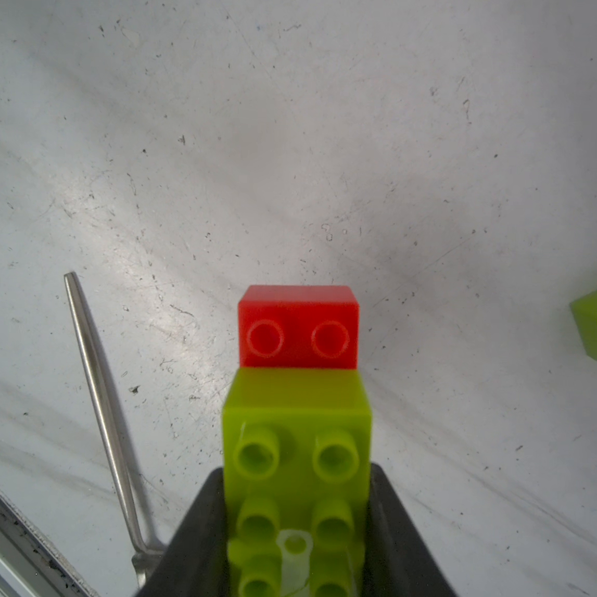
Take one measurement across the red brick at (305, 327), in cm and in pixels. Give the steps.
Actual span ≈ 3.2 cm
Endpoints: (238, 326), (358, 328)
Span in the image = sqrt((358 - 238)^2 + (328 - 326)^2) = 120 px
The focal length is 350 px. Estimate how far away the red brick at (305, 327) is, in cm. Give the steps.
Depth = focal length * actual span / span in the image = 350 * 3.2 / 120 = 9.3 cm
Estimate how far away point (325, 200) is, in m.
0.18
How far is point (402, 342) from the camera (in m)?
0.19
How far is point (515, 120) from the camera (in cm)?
16.6
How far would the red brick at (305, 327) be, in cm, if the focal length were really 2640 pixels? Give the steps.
Depth = focal length * actual span / span in the image = 2640 * 3.2 / 120 = 70.4 cm
